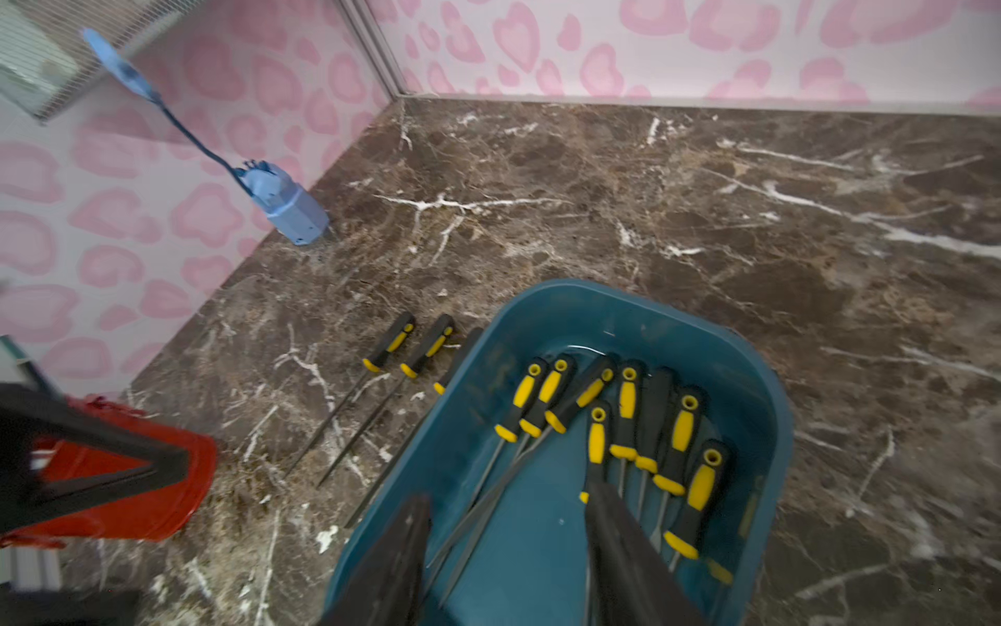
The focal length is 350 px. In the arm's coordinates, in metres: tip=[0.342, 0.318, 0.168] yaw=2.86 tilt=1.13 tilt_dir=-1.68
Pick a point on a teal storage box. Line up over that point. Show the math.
Teal storage box: at (523, 579)
Where the gripper would land: (590, 559)
Error right in the image ≈ -0.042 m
Error up in the image ≈ -0.009 m
Image right, in the arm's axes = (cos(yaw), sin(yaw)) = (cos(2.86), sin(2.86)) = (-0.961, 0.278)
Image up, in the arm's axes = (-sin(yaw), cos(yaw)) = (-0.278, -0.961)
Move = error right × image right + error up × image up = -0.042 × (-0.961, 0.278) + (-0.009) × (-0.278, -0.961) = (0.043, -0.003) m
Target = tip + move = (0.342, 0.318) + (0.043, -0.003) = (0.385, 0.315) m
Length of the move = √(0.043² + (-0.003)²) = 0.043 m
Lined up before moving (within 0.02 m)? 0.043 ≥ 0.02, so no
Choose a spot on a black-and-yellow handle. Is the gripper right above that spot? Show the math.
Black-and-yellow handle: at (391, 340)
Where the gripper would land: (590, 559)
Error right in the image ≈ -0.158 m
Error up in the image ≈ 0.161 m
Image right, in the arm's axes = (cos(yaw), sin(yaw)) = (cos(2.86), sin(2.86)) = (-0.961, 0.278)
Image up, in the arm's axes = (-sin(yaw), cos(yaw)) = (-0.278, -0.961)
Move = error right × image right + error up × image up = -0.158 × (-0.961, 0.278) + 0.161 × (-0.278, -0.961) = (0.107, -0.199) m
Target = tip + move = (0.342, 0.318) + (0.107, -0.199) = (0.449, 0.119) m
Length of the move = √(0.107² + (-0.199)²) = 0.226 m
Lined up (within 0.02 m)? 0.226 ≥ 0.02, so no
